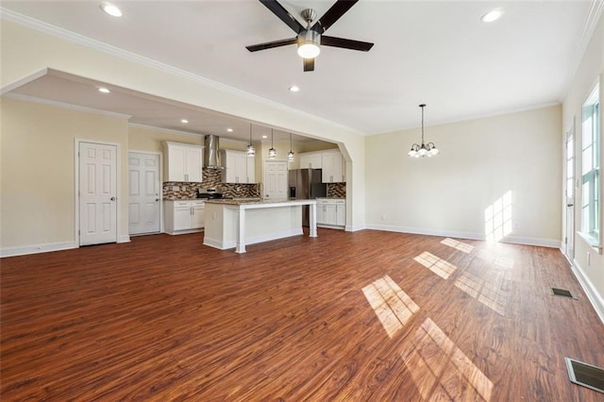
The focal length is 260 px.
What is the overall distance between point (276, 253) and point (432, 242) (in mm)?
3395

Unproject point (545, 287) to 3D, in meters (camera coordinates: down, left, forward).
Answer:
(1.02, -2.88, 3.05)

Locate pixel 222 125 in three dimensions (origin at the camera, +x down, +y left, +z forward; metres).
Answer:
(-1.92, 2.02, 6.52)

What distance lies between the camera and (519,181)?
533 centimetres

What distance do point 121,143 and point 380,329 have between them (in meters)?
6.38

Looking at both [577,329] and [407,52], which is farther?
[407,52]

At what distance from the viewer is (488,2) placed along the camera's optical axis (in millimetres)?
2258

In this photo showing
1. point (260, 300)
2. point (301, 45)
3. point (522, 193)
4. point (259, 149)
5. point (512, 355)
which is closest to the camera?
point (512, 355)

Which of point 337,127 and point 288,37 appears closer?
point 288,37

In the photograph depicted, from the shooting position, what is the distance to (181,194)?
24.8 feet

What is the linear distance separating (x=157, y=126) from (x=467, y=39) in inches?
271

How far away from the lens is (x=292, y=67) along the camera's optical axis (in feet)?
11.3

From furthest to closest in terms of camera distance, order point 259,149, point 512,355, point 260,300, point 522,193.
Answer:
point 259,149 > point 522,193 > point 260,300 > point 512,355

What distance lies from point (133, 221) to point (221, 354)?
6136mm

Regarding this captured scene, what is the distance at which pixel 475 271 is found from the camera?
3.67m

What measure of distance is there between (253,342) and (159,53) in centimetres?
331

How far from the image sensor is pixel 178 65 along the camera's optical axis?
3.34m

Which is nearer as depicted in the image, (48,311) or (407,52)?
(48,311)

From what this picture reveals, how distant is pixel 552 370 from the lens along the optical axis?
1.67 metres

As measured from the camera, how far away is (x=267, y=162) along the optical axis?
8586mm

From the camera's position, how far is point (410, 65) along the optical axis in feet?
11.1

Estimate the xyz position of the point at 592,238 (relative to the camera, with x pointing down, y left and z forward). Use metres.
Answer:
(0.41, -3.22, 2.86)

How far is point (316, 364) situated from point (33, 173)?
19.7 feet
